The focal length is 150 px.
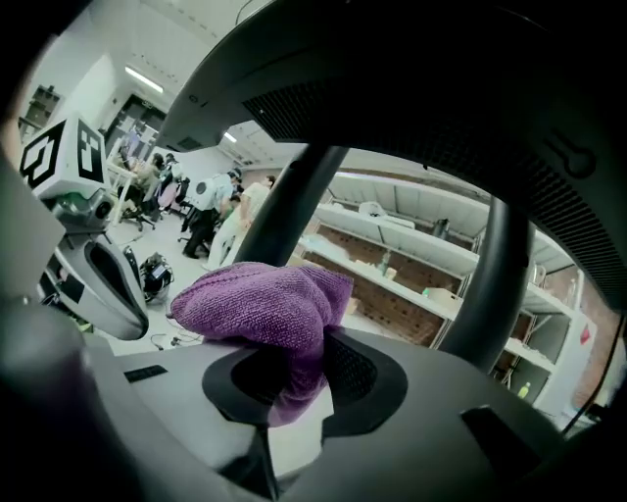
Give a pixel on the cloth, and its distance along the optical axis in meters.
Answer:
(260, 304), 0.076 meters

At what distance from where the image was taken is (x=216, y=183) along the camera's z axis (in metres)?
1.739

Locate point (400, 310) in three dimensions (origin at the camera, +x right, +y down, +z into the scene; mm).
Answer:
(973, 628, 1405)

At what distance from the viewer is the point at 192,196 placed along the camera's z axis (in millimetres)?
1626

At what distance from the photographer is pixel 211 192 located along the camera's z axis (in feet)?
5.512

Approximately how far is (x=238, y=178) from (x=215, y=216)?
0.699 m

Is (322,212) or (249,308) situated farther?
(322,212)

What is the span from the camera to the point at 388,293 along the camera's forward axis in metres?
1.520

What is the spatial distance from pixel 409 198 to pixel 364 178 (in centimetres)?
48.5

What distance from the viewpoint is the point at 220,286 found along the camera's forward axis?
0.083 m

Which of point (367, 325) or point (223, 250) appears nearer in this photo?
point (367, 325)

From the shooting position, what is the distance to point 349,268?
117.5 cm

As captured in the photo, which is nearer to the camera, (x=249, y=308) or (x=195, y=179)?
(x=249, y=308)

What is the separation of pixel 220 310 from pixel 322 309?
62mm

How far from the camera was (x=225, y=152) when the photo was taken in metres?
4.186

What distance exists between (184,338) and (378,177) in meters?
2.110

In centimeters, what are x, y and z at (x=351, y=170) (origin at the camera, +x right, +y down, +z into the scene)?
(70.3, -140.6, 231.0)

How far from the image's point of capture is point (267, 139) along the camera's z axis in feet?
10.307
